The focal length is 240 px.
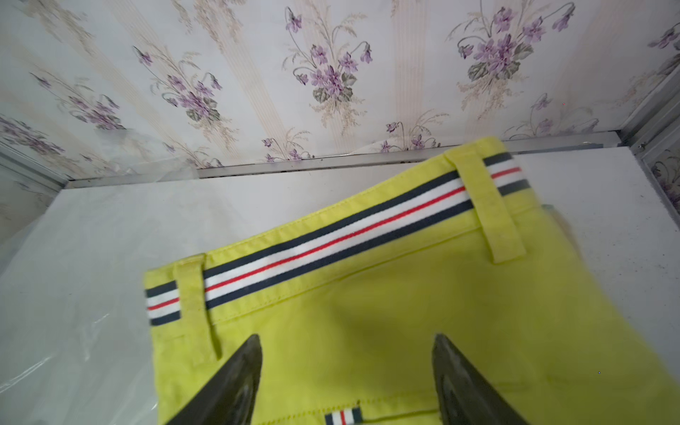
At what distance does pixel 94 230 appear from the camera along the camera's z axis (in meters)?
0.49

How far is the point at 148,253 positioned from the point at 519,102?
0.64 metres

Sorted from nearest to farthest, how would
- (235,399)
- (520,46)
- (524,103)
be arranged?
(235,399)
(520,46)
(524,103)

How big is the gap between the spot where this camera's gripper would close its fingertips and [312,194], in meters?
0.32

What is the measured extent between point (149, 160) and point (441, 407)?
0.66 m

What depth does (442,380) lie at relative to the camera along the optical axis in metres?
0.09

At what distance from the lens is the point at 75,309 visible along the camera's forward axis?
0.40 m

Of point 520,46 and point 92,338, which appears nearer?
point 520,46

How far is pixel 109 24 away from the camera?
31.0 centimetres

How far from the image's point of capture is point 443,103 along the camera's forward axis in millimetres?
356

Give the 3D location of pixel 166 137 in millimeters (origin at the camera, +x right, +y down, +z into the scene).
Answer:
(-343, -133, 465)

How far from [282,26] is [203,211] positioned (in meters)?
0.32

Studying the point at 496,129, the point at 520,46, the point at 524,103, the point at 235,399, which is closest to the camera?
the point at 235,399

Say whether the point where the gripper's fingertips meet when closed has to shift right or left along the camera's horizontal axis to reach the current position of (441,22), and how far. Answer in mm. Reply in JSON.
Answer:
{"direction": "right", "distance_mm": 114}

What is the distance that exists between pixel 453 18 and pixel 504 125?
183 mm

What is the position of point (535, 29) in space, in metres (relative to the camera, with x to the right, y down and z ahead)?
(0.221, -0.193, 0.272)

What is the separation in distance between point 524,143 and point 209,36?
18.89 inches

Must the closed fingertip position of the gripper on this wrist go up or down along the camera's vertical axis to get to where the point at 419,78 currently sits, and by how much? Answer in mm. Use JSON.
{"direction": "up", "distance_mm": 222}

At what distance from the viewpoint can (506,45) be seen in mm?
288

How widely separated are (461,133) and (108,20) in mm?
517

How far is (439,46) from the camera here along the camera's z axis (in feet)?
0.97

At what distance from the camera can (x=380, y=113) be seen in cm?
37.9

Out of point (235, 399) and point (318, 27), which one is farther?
point (318, 27)

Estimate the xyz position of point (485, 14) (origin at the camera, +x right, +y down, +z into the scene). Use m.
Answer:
(0.159, -0.205, 0.266)

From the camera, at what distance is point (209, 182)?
474mm

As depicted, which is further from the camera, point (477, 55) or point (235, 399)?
point (477, 55)

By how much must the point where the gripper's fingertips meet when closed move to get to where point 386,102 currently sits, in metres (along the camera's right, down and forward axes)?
(0.067, -0.205, 0.267)
